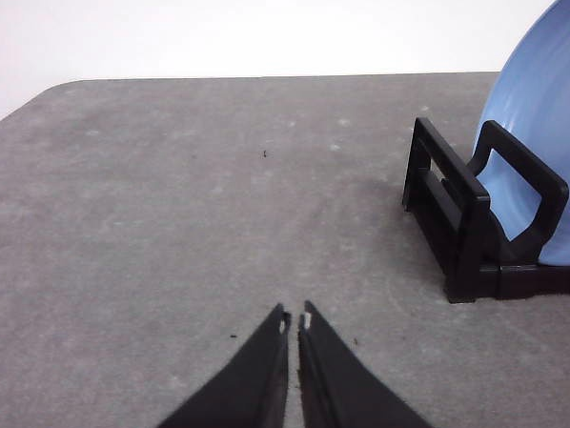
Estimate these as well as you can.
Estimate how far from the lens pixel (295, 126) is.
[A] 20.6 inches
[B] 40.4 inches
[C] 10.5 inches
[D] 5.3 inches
[A] 20.6 inches

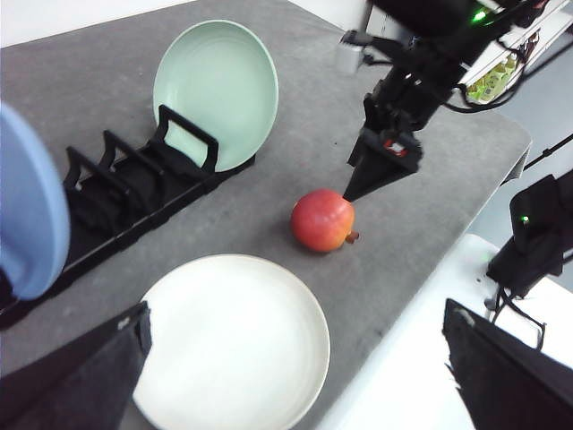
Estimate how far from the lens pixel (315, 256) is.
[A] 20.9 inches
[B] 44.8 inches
[A] 20.9 inches

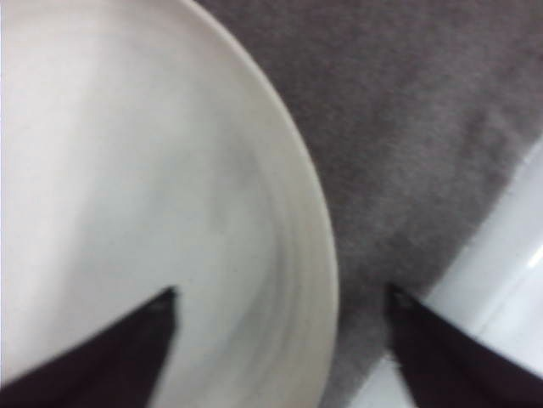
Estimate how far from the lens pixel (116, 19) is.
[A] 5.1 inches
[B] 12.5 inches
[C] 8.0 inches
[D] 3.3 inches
[A] 5.1 inches

